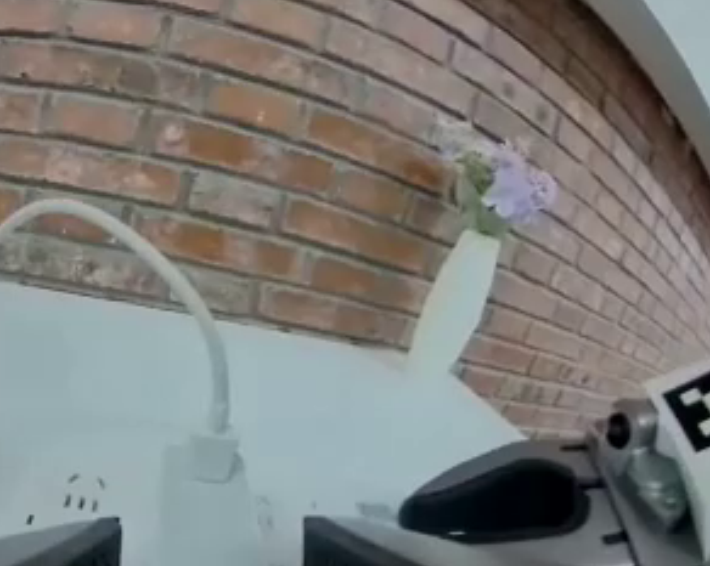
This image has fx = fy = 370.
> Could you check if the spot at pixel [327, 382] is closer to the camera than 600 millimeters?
yes
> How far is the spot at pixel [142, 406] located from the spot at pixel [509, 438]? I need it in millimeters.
Roughly 443 millimeters in a straight line.
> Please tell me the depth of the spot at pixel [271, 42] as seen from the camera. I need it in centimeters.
Looks like 41.3 centimeters.
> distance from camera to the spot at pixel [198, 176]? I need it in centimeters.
The camera is 41.2 centimeters from the spot at pixel [198, 176].
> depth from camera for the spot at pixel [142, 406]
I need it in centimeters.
23.7 centimeters, roughly.
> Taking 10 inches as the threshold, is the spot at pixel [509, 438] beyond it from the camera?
yes
